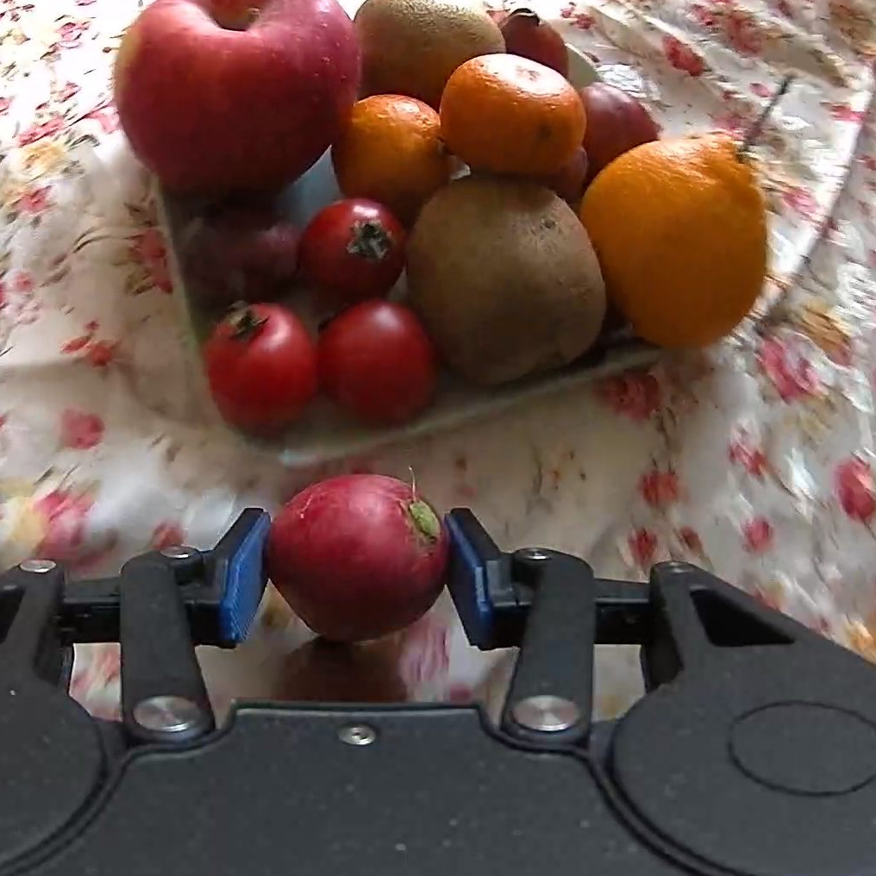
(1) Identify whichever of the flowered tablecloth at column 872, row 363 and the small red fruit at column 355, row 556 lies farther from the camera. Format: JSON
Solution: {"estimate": "flowered tablecloth"}
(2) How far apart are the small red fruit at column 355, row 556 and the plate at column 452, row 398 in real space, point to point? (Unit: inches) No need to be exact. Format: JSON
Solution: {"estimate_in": 3}
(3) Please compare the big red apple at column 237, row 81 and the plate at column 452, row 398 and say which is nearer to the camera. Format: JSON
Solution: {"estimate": "big red apple"}
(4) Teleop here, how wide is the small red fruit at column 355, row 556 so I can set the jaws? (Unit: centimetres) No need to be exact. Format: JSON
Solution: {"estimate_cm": 4}
